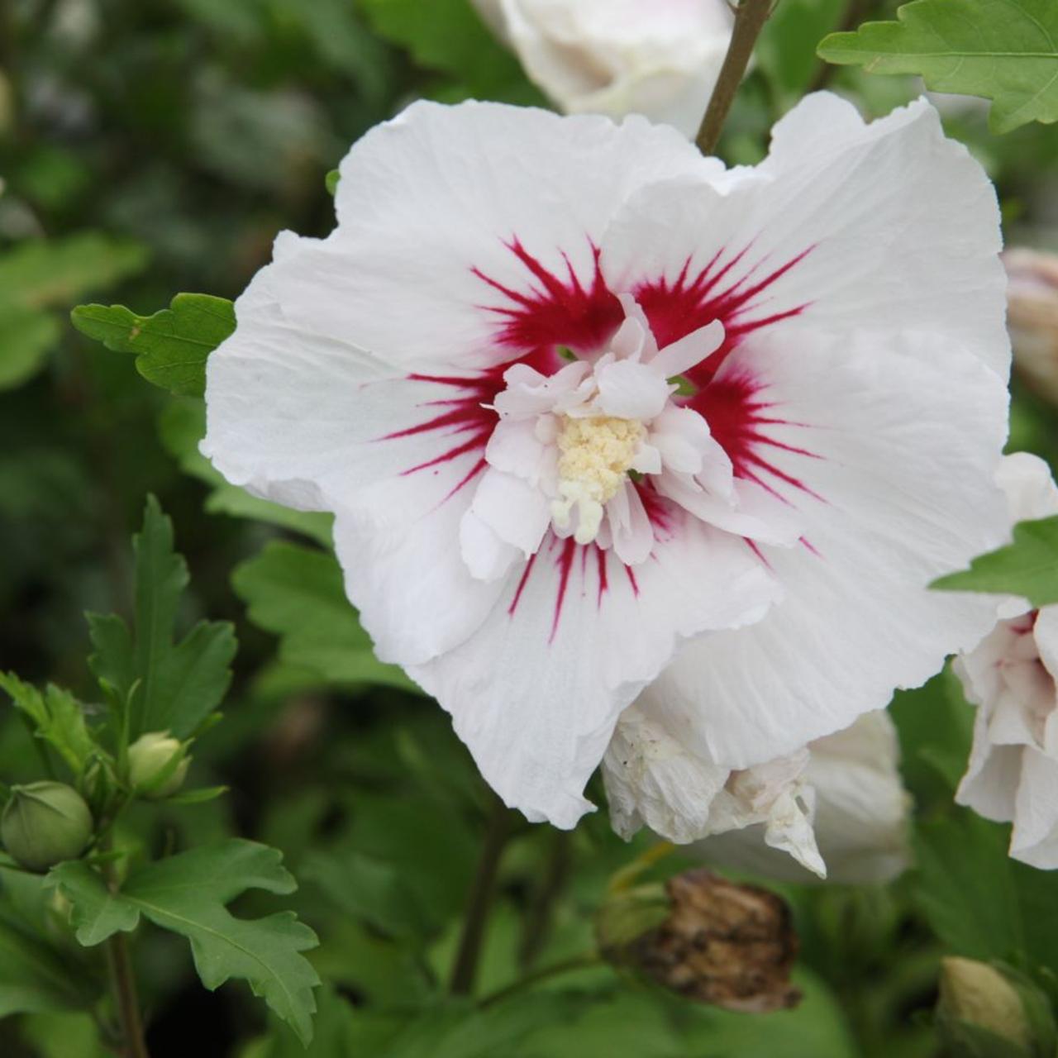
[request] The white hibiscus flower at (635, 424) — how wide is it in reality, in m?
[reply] 0.095 m
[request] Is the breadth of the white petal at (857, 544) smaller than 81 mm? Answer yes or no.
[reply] yes
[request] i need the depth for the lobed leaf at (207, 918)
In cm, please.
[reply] 29.2 cm
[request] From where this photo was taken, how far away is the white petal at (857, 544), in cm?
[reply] 27.9 cm
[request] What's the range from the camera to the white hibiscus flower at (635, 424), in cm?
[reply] 28.8 cm
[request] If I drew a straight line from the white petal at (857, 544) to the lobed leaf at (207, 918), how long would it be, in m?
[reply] 0.094 m
